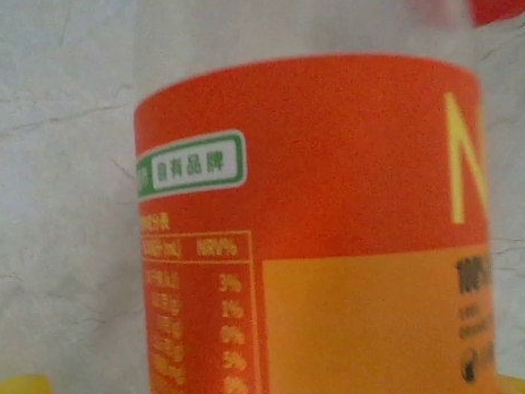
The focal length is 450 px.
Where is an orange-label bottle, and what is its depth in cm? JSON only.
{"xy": [312, 194], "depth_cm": 5.2}
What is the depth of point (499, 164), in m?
0.12
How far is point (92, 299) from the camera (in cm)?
10.0
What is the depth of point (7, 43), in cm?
9.5
